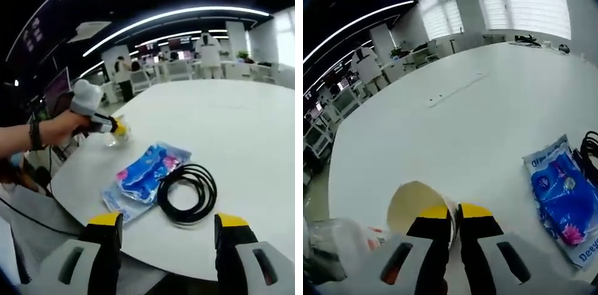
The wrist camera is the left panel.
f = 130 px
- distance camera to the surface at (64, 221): 27 cm
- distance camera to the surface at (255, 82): 66 cm
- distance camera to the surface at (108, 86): 352 cm
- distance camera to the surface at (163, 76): 314 cm
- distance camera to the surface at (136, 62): 233 cm
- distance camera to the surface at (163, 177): 27 cm
